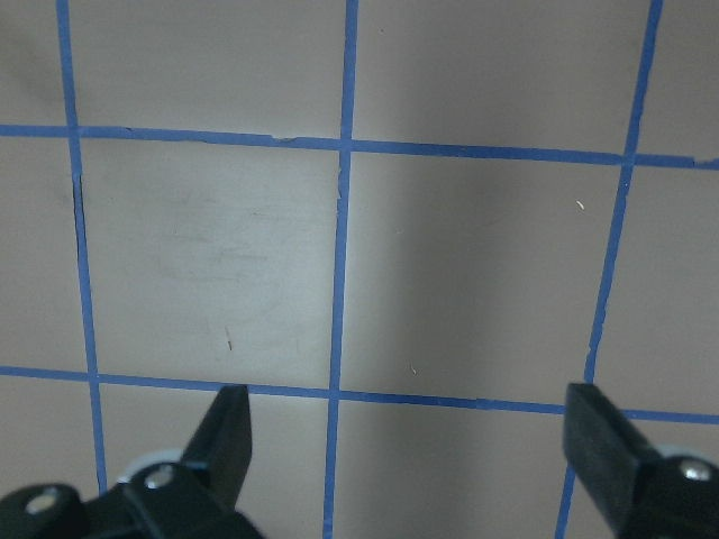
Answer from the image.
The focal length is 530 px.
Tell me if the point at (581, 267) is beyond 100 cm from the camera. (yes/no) no
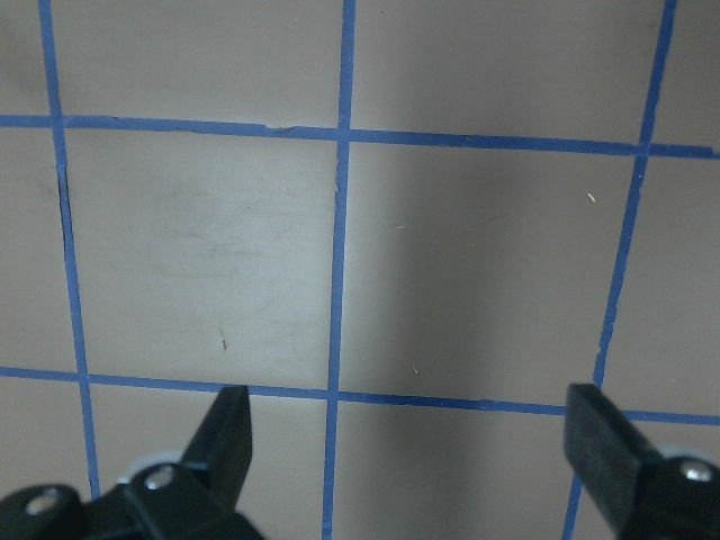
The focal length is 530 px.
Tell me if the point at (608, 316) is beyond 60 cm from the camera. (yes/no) no
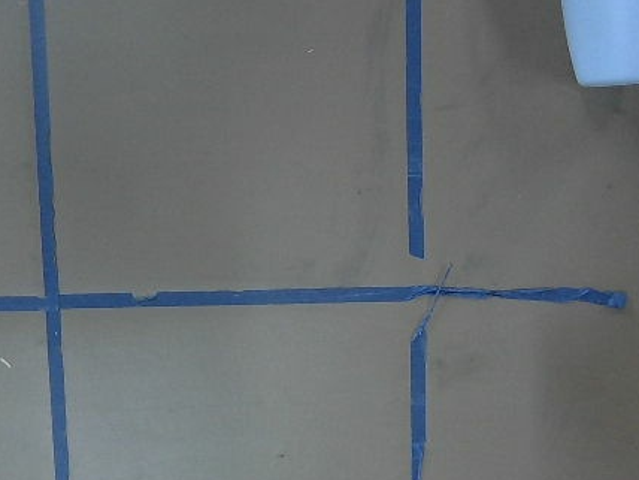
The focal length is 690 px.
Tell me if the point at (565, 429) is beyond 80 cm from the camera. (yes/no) no
